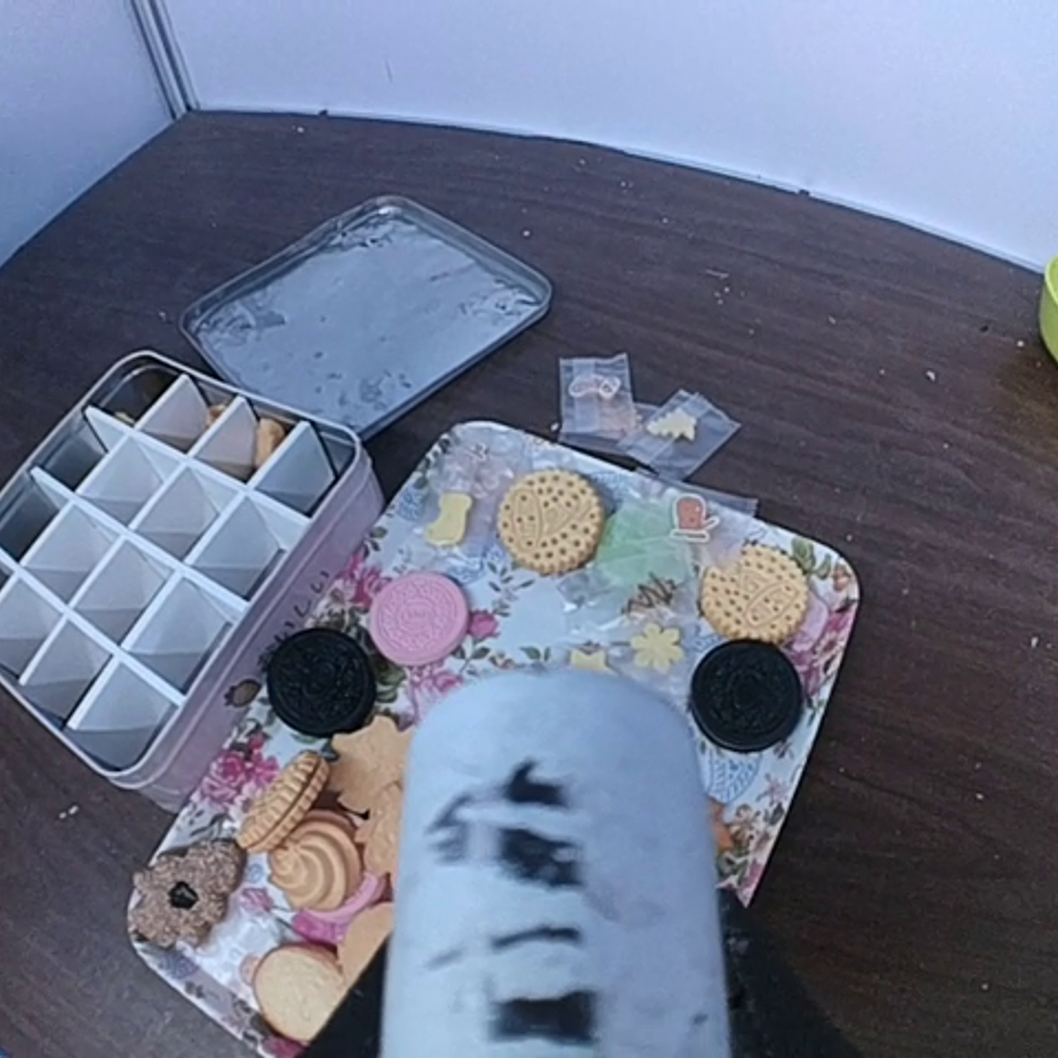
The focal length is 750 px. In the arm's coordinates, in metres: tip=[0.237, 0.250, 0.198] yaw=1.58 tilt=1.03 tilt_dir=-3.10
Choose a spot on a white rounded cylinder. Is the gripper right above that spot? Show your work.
White rounded cylinder: pixel (556, 876)
Spot straight below the gripper: (576, 924)
Offset right in the picture ≈ 0.000 m
Offset up in the picture ≈ 0.002 m
Picture right, in the arm's axes = (cos(yaw), sin(yaw)) = (cos(1.58), sin(1.58)) = (-0.009, 1.000)
Picture up, in the arm's axes = (-sin(yaw), cos(yaw)) = (-1.000, -0.009)
Move = offset right * picture right + offset up * picture up = 0.000 * (-0.009, 1.000) + 0.002 * (-1.000, -0.009) = (-0.002, 0.000) m
Goal = tip + move = (0.237, 0.250) + (-0.002, 0.000) = (0.235, 0.250) m
Length of the move = sqrt((-0.002)^2 + 0.000^2) = 0.002 m
Lined up (within 0.02 m)? 0.002 < 0.02, so yes
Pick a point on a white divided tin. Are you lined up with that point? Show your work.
White divided tin: pixel (135, 571)
Spot straight below the gripper: (576, 924)
Offset right in the picture ≈ -0.206 m
Offset up in the picture ≈ 0.150 m
Picture right, in the arm's axes = (cos(yaw), sin(yaw)) = (cos(1.58), sin(1.58)) = (-0.009, 1.000)
Picture up, in the arm's axes = (-sin(yaw), cos(yaw)) = (-1.000, -0.009)
Move = offset right * picture right + offset up * picture up = -0.206 * (-0.009, 1.000) + 0.150 * (-1.000, -0.009) = (-0.148, -0.207) m
Goal = tip + move = (0.237, 0.250) + (-0.148, -0.207) = (0.089, 0.043) m
Length of the move = sqrt((-0.148)^2 + (-0.207)^2) = 0.254 m
Lined up (within 0.02 m)? 0.254 >= 0.02, so no
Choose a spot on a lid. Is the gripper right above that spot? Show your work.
Lid: pixel (389, 298)
Spot straight below the gripper: (576, 924)
Offset right in the picture ≈ -0.122 m
Offset up in the picture ≈ 0.369 m
Picture right, in the arm's axes = (cos(yaw), sin(yaw)) = (cos(1.58), sin(1.58)) = (-0.009, 1.000)
Picture up, in the arm's axes = (-sin(yaw), cos(yaw)) = (-1.000, -0.009)
Move = offset right * picture right + offset up * picture up = -0.122 * (-0.009, 1.000) + 0.369 * (-1.000, -0.009) = (-0.368, -0.125) m
Goal = tip + move = (0.237, 0.250) + (-0.368, -0.125) = (-0.131, 0.125) m
Length of the move = sqrt((-0.368)^2 + (-0.125)^2) = 0.389 m
Lined up (within 0.02 m)? 0.389 >= 0.02, so no
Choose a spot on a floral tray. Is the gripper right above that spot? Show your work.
Floral tray: pixel (609, 616)
Spot straight below the gripper: (576, 924)
Offset right in the picture ≈ 0.007 m
Offset up in the picture ≈ 0.143 m
Picture right, in the arm's axes = (cos(yaw), sin(yaw)) = (cos(1.58), sin(1.58)) = (-0.009, 1.000)
Picture up, in the arm's axes = (-sin(yaw), cos(yaw)) = (-1.000, -0.009)
Move = offset right * picture right + offset up * picture up = 0.007 * (-0.009, 1.000) + 0.143 * (-1.000, -0.009) = (-0.143, 0.006) m
Goal = tip + move = (0.237, 0.250) + (-0.143, 0.006) = (0.094, 0.256) m
Length of the move = sqrt((-0.143)^2 + 0.006^2) = 0.143 m
Lined up (within 0.02 m)? 0.143 >= 0.02, so no
